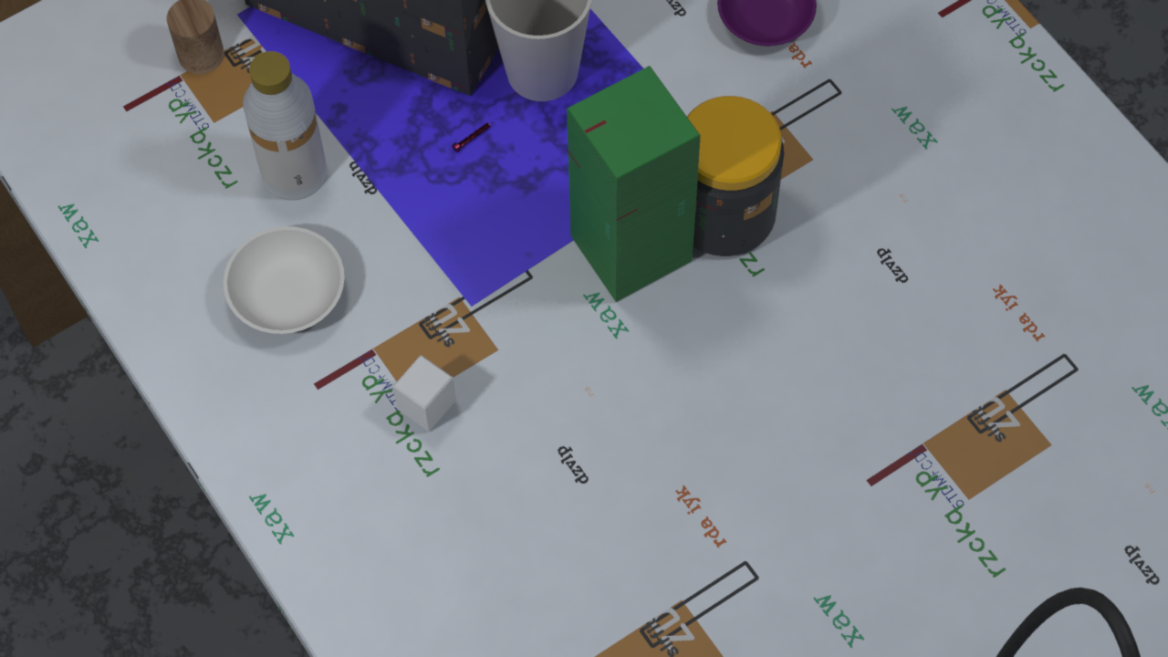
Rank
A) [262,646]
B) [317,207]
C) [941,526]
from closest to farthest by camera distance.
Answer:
1. [941,526]
2. [317,207]
3. [262,646]

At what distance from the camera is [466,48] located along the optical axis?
1814 mm

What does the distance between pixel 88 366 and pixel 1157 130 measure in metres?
1.341

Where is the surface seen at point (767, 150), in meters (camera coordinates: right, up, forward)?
(0.136, 0.132, 1.716)

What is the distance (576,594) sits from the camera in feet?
5.532

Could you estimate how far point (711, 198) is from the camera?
172.6cm

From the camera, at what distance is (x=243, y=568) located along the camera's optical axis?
265.1 centimetres

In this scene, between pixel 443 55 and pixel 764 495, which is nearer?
pixel 764 495

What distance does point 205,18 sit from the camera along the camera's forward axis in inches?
72.68

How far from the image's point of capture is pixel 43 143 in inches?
73.21

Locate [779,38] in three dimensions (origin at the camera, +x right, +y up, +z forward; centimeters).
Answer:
(15.9, 23.5, 188.9)

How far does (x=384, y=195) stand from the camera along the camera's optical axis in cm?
183.5

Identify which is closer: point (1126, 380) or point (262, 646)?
point (1126, 380)

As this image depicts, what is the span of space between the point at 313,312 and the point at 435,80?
0.228m

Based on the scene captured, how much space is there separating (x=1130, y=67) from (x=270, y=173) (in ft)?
4.870

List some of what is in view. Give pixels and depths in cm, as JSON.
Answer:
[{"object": "jar", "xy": [735, 174], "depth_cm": 170.7}, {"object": "block", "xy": [424, 392], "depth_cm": 171.1}]

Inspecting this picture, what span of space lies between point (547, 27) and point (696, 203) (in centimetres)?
23.1

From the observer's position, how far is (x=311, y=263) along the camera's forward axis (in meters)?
1.802
